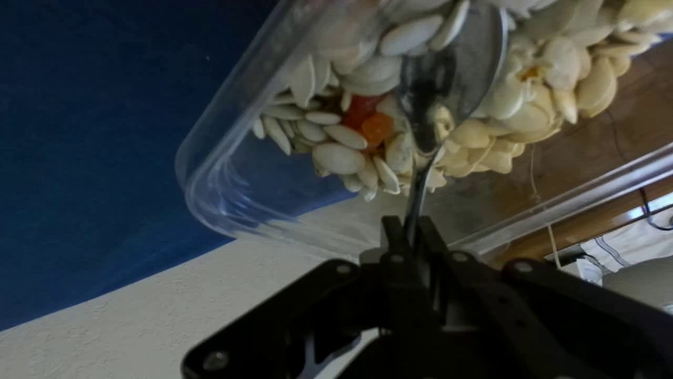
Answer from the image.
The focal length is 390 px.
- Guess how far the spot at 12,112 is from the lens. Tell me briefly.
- 17.2 centimeters.
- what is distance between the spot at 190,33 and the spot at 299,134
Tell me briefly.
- Looks like 5.8 centimeters.
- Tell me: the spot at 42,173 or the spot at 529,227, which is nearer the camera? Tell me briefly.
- The spot at 529,227.
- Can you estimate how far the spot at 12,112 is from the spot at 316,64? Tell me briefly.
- I get 15.0 centimeters.
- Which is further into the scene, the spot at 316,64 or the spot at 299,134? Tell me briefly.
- Farther: the spot at 299,134
